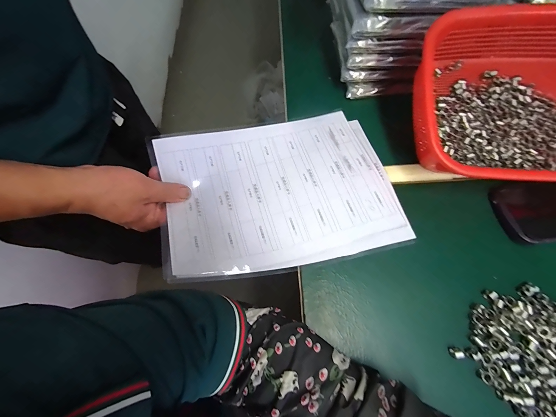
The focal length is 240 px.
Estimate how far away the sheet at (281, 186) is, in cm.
31.6
